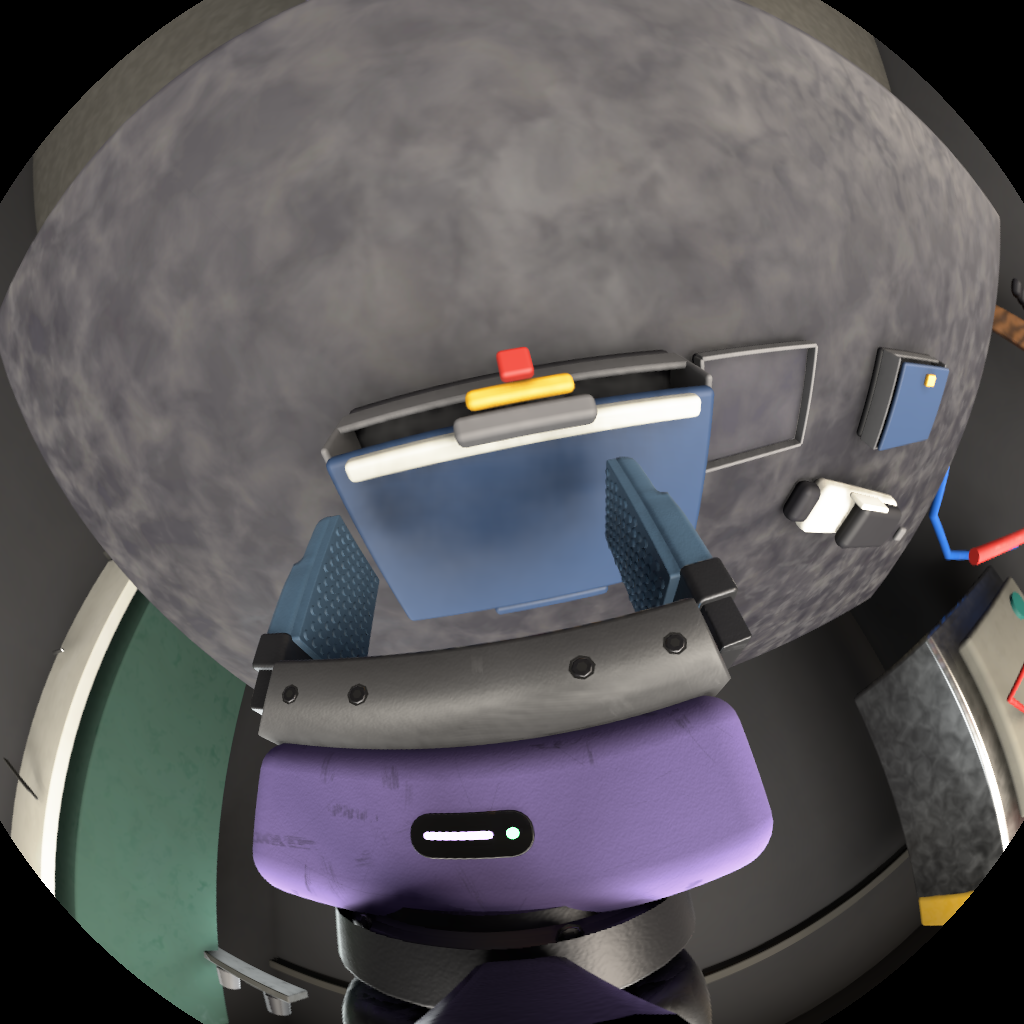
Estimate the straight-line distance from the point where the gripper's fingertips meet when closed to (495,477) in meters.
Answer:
0.030

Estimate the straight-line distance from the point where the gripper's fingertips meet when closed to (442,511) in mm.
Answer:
35

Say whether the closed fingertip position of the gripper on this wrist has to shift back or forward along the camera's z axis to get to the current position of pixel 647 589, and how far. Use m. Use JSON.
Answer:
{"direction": "back", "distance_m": 0.034}

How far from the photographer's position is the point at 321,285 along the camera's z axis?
13.5cm

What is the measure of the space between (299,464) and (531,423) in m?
0.159

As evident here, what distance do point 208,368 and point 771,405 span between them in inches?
14.17

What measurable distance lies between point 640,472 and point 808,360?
0.643ft

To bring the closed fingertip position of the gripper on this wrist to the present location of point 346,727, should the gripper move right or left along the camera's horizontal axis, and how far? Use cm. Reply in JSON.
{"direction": "left", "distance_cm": 1.9}

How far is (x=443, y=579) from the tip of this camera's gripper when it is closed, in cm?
6.7

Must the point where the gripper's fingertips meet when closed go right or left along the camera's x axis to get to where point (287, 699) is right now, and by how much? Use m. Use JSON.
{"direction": "left", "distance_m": 0.035}

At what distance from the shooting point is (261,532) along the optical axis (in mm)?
227

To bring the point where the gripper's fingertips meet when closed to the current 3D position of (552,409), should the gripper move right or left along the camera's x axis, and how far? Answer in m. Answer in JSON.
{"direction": "right", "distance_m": 0.026}

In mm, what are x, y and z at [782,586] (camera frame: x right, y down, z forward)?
(350, 96, 368)

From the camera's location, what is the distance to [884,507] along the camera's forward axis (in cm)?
22.7

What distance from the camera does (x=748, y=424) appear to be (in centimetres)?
20.5

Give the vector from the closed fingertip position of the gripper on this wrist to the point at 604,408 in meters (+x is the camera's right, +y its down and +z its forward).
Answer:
(0.048, -0.045, 0.000)

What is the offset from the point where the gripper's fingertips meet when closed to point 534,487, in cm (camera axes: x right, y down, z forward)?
(2.2, -1.6, 2.6)

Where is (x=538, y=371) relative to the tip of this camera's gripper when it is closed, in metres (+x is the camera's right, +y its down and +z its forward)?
(0.025, -0.074, 0.035)

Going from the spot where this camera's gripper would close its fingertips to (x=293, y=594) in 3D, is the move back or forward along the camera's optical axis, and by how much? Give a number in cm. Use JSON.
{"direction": "back", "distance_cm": 4.0}

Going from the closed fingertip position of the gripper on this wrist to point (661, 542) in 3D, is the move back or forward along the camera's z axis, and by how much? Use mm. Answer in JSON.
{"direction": "back", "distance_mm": 45}
